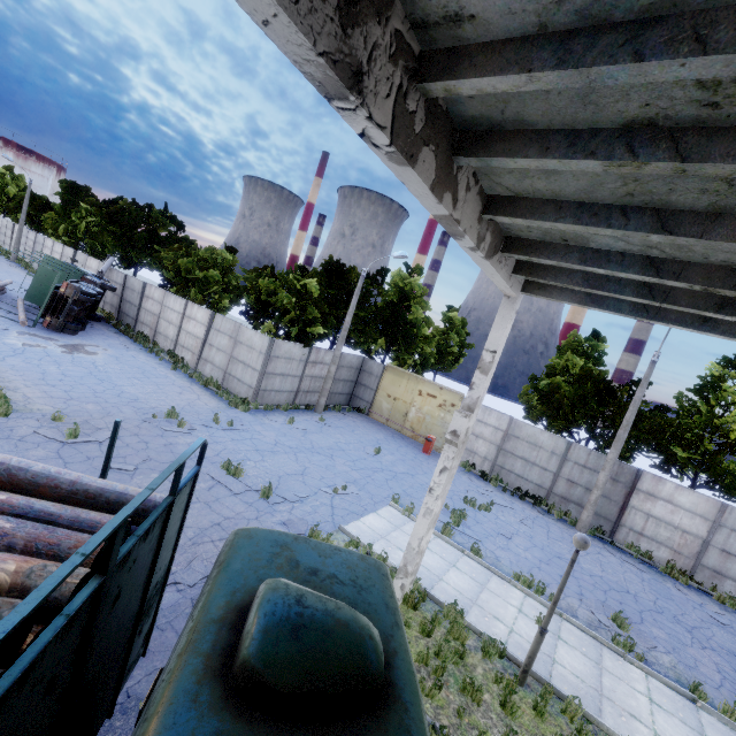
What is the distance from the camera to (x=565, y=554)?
14.4 metres

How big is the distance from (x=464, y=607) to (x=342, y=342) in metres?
14.9

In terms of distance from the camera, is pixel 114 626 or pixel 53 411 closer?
pixel 114 626

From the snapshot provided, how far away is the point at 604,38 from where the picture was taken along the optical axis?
246 centimetres

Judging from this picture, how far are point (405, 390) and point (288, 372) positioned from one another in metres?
7.86

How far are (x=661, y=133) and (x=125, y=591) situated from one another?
5729mm

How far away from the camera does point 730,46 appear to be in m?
2.11

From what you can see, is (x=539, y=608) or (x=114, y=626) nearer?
(x=114, y=626)

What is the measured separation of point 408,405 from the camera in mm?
23875

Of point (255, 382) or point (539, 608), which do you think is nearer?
point (539, 608)

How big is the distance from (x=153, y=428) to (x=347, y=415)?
40.3 feet

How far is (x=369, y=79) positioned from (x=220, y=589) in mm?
4146

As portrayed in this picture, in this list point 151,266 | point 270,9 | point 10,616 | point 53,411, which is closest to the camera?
point 10,616

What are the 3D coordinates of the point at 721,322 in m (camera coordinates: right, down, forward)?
(5.92, -0.76, 6.16)

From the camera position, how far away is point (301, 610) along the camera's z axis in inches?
102

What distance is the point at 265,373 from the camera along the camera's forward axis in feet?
63.1

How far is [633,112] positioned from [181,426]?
49.4ft

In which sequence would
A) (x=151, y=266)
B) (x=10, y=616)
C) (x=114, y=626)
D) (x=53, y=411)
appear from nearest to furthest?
(x=10, y=616) → (x=114, y=626) → (x=53, y=411) → (x=151, y=266)

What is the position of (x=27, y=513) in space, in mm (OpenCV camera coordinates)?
(-2876, 1227, 3104)

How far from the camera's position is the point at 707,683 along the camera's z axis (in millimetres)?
9664

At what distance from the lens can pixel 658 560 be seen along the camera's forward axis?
1653 centimetres

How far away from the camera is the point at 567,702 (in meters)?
7.23

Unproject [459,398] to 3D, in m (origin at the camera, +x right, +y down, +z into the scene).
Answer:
(5.49, 1.83, 22.08)
